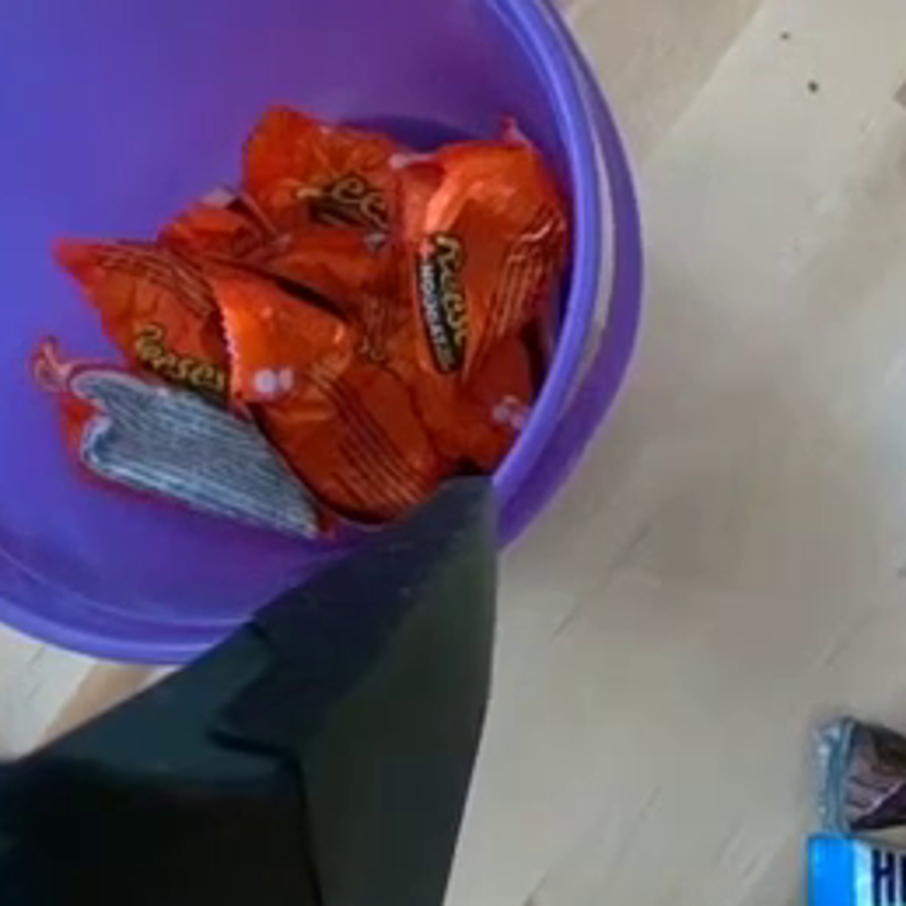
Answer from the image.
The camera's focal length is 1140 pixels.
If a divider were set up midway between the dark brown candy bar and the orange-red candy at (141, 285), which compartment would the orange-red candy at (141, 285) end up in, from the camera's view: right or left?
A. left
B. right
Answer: A.
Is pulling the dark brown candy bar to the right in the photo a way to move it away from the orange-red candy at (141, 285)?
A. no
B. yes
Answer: B.
